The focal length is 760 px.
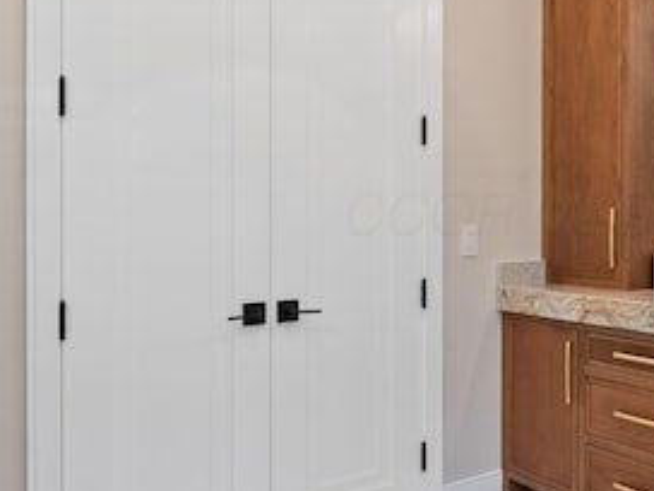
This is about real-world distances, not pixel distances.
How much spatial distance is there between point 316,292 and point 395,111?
2.39ft

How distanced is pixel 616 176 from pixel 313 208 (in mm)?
1198

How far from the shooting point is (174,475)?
100.0 inches

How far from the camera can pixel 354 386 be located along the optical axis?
111 inches

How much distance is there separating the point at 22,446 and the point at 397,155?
1480mm

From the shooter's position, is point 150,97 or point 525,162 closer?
point 150,97

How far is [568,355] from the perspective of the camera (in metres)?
2.78

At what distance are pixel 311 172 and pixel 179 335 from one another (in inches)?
26.9

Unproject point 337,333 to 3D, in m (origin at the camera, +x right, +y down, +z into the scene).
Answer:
(0.05, 0.31, 2.79)

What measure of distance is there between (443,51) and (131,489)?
185 centimetres

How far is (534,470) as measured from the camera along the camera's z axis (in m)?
2.99

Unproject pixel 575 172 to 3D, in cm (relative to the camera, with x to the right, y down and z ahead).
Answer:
(105, -31, 306)

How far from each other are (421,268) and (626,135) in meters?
0.96

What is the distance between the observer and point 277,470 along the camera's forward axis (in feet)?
8.84

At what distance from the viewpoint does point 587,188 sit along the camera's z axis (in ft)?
9.85

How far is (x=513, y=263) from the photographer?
123 inches

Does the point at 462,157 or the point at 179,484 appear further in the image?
the point at 462,157

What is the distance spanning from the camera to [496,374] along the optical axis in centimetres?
315

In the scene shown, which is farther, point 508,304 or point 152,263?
point 508,304

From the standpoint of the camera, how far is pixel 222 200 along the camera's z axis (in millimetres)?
2564

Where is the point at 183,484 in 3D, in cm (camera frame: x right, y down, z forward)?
(-42, 74, 255)
